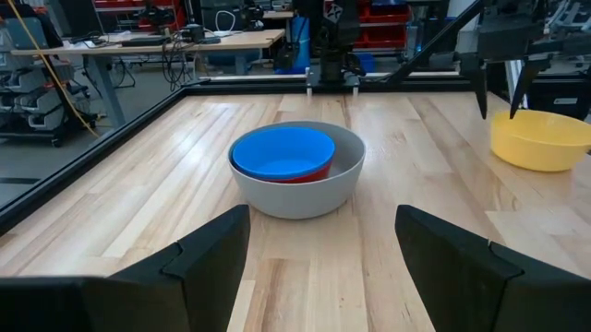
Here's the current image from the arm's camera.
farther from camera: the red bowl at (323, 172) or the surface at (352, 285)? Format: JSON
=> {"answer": "red bowl at (323, 172)"}
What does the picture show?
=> A wooden tabletop in a workshop-like room holds a few nested bowls, with dark gripper fingers in the foreground and another robot gripper by a yellow bowl on the right.
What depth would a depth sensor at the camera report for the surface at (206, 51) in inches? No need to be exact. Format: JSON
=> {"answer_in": 81}
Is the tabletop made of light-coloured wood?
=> Yes, the tabletop is light-coloured wood.
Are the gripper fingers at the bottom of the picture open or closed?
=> They are open, with a gap between them.
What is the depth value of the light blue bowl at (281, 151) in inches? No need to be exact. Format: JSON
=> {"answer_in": 16}
